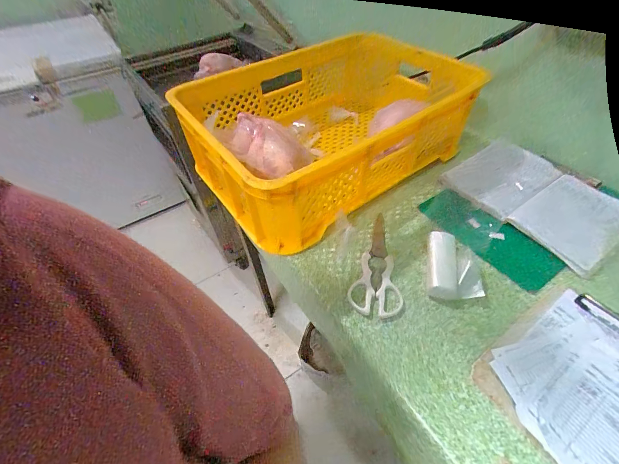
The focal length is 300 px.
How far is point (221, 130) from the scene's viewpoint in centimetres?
58.9

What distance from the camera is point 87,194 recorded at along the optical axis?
1267 mm

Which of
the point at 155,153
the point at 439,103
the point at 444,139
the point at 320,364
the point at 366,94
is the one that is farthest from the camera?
the point at 155,153

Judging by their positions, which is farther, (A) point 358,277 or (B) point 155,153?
(B) point 155,153

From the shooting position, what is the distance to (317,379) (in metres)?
1.103

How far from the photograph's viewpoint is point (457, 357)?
385 millimetres

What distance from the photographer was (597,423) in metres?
0.321

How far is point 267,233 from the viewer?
0.491 meters

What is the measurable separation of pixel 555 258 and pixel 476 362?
23.5 cm

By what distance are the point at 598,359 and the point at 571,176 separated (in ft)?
1.210

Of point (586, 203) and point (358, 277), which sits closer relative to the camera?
point (358, 277)

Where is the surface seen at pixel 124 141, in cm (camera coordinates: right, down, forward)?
(-71.2, -34.9, 114.1)

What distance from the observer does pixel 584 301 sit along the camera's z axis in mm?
414

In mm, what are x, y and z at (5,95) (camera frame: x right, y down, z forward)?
(-1030, -462, 1006)

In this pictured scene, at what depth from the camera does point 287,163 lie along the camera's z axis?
1.624ft

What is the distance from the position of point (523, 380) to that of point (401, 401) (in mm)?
143

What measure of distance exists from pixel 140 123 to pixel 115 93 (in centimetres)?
11.7

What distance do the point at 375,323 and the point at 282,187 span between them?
0.743 feet

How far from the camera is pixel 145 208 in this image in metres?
1.312

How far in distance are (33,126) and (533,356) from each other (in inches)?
61.94

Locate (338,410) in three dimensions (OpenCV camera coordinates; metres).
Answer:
(0.101, 0.634, 1.051)

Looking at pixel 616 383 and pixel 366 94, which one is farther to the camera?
pixel 366 94

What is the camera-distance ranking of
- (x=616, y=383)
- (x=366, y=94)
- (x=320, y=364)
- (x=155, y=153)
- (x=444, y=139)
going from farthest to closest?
(x=155, y=153) → (x=320, y=364) → (x=366, y=94) → (x=444, y=139) → (x=616, y=383)
